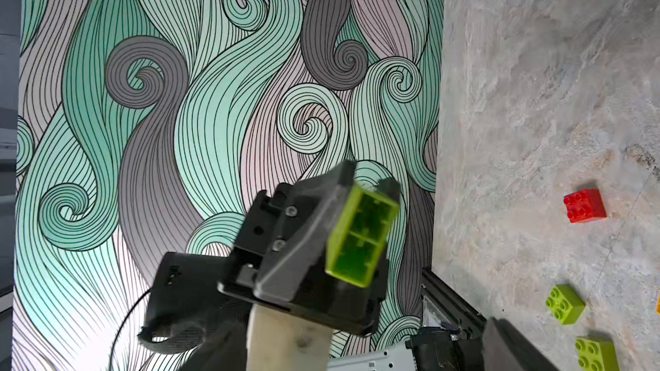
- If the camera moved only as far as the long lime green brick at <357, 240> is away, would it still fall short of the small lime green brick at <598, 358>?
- Yes.
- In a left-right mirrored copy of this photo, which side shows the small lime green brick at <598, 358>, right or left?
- Left.
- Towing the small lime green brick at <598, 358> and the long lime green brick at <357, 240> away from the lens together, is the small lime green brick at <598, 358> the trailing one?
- No.
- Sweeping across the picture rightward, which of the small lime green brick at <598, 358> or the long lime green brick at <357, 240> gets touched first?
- The long lime green brick.
